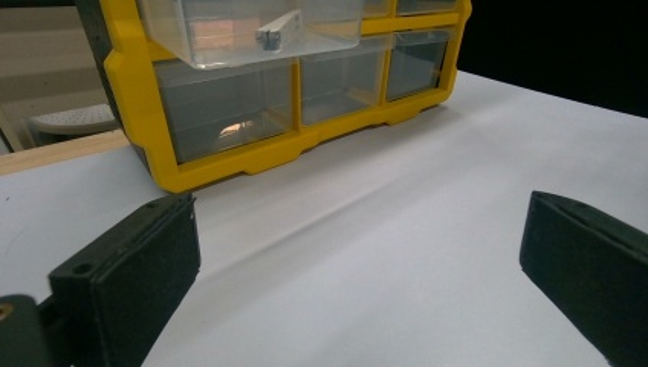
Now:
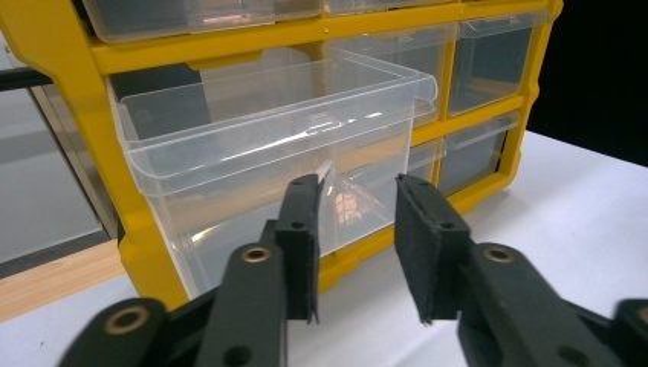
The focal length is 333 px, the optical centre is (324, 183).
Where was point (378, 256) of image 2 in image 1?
[334, 142]
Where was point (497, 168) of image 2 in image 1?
[437, 85]
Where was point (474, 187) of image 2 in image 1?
[418, 96]
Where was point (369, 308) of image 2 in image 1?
[328, 171]
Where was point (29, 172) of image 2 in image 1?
out of view
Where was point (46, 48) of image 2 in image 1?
out of view
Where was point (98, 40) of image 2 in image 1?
out of view
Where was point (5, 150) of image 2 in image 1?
out of view
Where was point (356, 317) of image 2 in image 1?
[318, 177]
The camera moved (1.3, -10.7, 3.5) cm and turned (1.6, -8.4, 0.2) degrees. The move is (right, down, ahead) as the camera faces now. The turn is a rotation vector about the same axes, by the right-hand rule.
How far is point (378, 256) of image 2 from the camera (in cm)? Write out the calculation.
In image 1: (334, 142)
Lens distortion: small
With the camera's turn undone = (334, 142) rotated by (-1.6, 8.4, -0.2) degrees = (383, 151)
Shift in y = 151 - 256 = -105 px
Pixels from centre = 151 - 183 = -32 px
Depth = (focal length × move down - pixels from centre × move ahead) / shift = (333 × (-10.7) - (-32) × 3.5) / (-105) = (-3563.1 - (-112)) / (-105) = -3451.1 / (-105) = 32.9 cm
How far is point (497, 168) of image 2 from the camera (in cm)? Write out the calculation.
In image 1: (437, 85)
Lens distortion: small
With the camera's turn undone = (437, 85) rotated by (-1.6, 8.4, -0.2) degrees = (493, 89)
Shift in y = 89 - 168 = -79 px
Pixels from centre = 89 - 183 = -94 px
Depth = (focal length × move down - pixels from centre × move ahead) / shift = (333 × (-10.7) - (-94) × 3.5) / (-79) = (-3563.1 - (-329)) / (-79) = -3234.1 / (-79) = 40.9 cm
